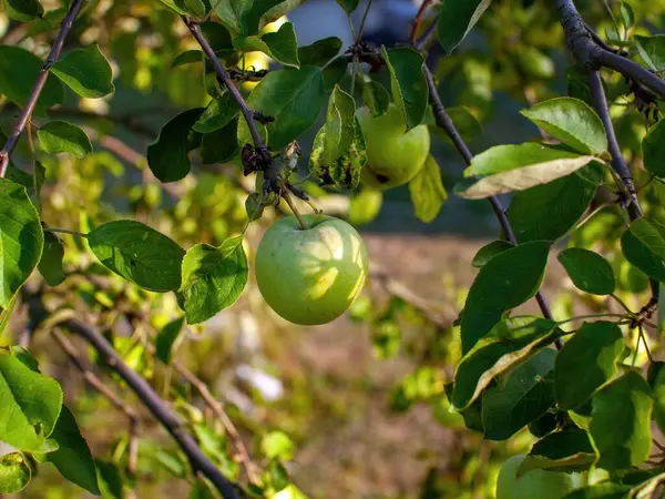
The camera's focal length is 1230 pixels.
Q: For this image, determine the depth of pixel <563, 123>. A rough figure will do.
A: 62 cm
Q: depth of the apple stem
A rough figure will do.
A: 69 cm
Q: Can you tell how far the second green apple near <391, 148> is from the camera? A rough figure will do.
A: 84 cm
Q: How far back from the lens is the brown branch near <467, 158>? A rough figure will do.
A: 77 cm
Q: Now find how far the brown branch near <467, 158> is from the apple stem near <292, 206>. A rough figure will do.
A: 14 cm
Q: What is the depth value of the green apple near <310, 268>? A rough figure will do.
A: 72 cm
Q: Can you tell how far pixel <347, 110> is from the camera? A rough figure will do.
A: 71 cm
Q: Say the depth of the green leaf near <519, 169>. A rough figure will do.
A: 58 cm
